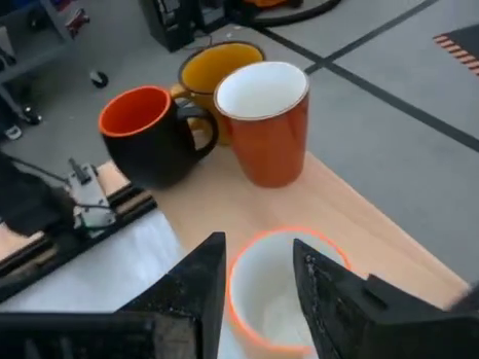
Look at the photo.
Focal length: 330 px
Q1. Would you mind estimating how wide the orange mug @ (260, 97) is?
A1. 7.9cm

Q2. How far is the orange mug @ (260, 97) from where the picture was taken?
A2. 32.2cm

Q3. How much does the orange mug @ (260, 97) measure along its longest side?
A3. 13.5cm

